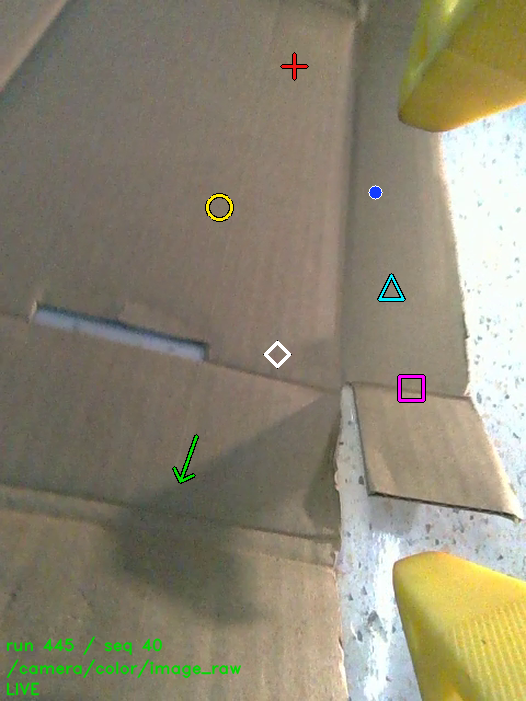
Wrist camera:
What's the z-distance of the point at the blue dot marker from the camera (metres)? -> about 0.209 m
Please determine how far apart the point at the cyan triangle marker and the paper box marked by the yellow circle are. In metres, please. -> about 0.080 m
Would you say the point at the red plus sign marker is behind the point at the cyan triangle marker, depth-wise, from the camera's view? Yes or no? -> yes
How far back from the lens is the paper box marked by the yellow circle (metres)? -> about 0.178 m
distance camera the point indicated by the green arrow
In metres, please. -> about 0.127 m
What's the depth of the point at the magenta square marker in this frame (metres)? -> about 0.163 m
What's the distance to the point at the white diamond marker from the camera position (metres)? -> about 0.154 m
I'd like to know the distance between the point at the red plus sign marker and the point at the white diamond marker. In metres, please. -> about 0.184 m
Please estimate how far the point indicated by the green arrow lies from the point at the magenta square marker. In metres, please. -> about 0.092 m
